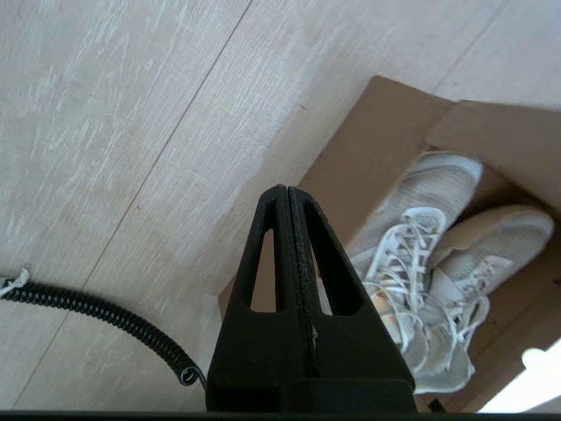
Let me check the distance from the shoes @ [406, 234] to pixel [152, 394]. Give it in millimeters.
I'd say 407 mm.
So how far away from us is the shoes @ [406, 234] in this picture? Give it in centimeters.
34.7 cm or so.
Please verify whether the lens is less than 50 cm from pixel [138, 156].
Yes.
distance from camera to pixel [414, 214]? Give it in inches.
13.5 in, roughly.
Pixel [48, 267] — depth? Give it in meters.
Depth: 0.365 m.
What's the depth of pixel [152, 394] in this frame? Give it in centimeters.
The camera is 51.0 cm from pixel [152, 394].
